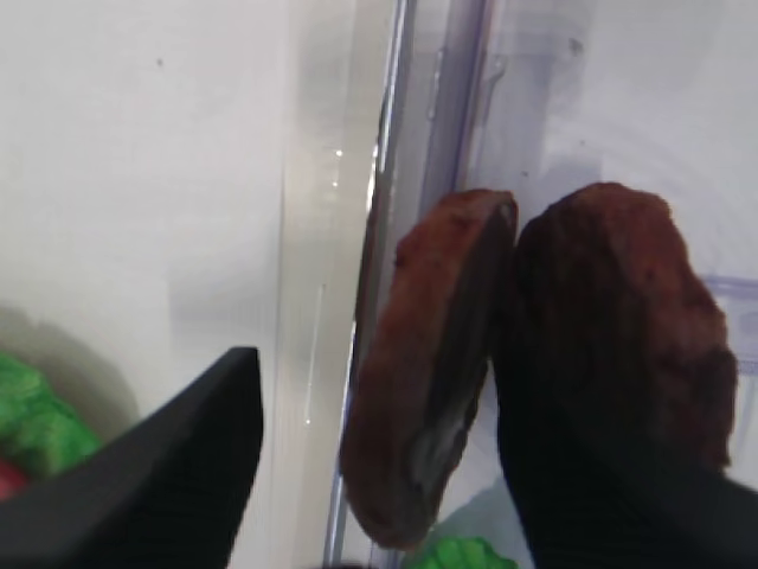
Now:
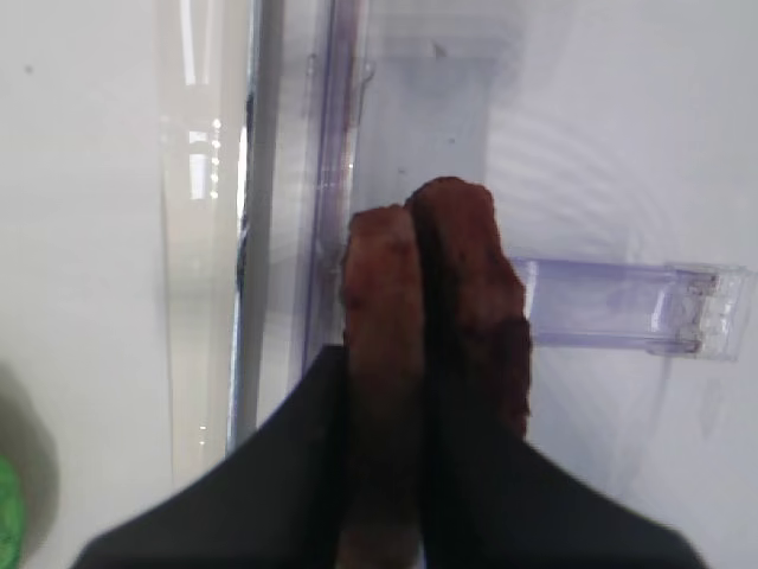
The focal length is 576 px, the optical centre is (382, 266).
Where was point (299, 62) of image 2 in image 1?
[428, 55]
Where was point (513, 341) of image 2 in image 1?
[718, 378]
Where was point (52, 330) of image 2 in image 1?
[162, 327]
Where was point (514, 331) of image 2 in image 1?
[719, 365]
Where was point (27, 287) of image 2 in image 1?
[141, 282]
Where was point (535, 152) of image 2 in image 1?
[672, 157]
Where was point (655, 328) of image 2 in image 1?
out of view
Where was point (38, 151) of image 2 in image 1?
[161, 143]
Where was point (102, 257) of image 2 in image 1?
[217, 255]
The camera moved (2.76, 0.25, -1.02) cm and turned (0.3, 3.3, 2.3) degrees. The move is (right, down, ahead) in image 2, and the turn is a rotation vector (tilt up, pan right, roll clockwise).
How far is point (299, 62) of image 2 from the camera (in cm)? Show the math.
Match in image 1: (428, 55)
Lens distortion: small
Corrected for the turn = (428, 55) rotated by (-0.3, -3.3, -2.3) degrees = (386, 58)
Parallax in x = 386 - 299 = 87 px
Pixels from centre = 386 - 382 = 4 px
Depth = (focal length * move right - pixels from centre * move ahead) / parallax = (576 * 2.76 - 4 * (-1.02)) / 87 = (1589.76 - (-4.08)) / 87 = 1593.84 / 87 = 18.3 cm
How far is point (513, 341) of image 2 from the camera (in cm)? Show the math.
Match in image 1: (718, 378)
Lens distortion: small
Corrected for the turn = (718, 378) rotated by (-0.3, -3.3, -2.3) degrees = (679, 365)
Parallax in x = 679 - 513 = 166 px
Pixels from centre = 679 - 382 = 297 px
Depth = (focal length * move right - pixels from centre * move ahead) / parallax = (576 * 2.76 - 297 * (-1.02)) / 166 = (1589.76 - (-302.94)) / 166 = 1892.7 / 166 = 11.4 cm
